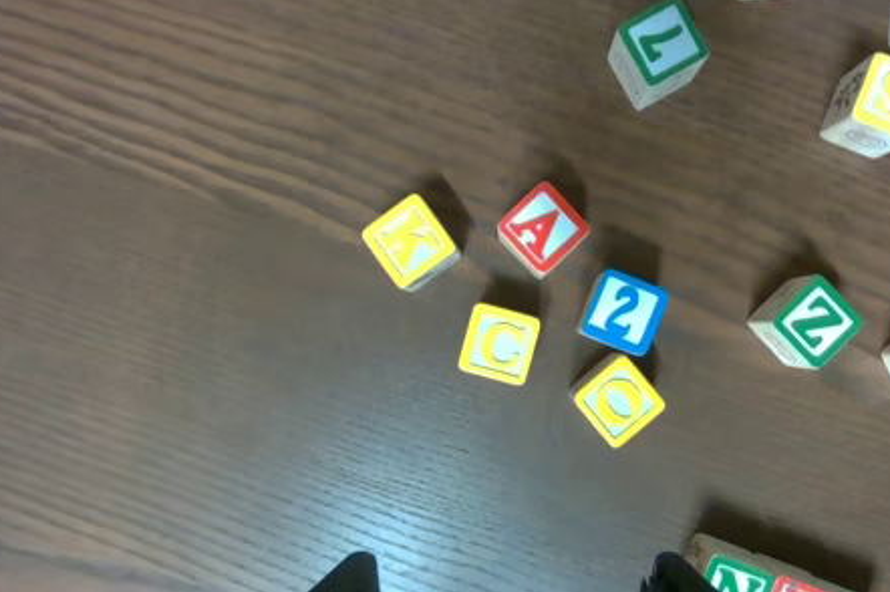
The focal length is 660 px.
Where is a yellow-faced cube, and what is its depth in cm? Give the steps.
Position in the image: (619, 401)
Edge pixels: (592, 369), (641, 428)
Size in pixels = sqrt((641 - 592)^2 + (428 - 369)^2) = 77 px
Real size: about 3.3 cm
Depth = focal length * real size / size in pixels = 660 * 3.3 / 77 = 28.3 cm
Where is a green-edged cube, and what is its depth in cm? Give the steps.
Position in the image: (804, 321)
Edge pixels: (775, 291), (836, 353)
Size in pixels = sqrt((836 - 775)^2 + (353 - 291)^2) = 87 px
Real size: about 3.7 cm
Depth = focal length * real size / size in pixels = 660 * 3.7 / 87 = 28.1 cm
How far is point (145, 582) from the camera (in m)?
0.32
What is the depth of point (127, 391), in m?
0.31
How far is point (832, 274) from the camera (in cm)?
30.7
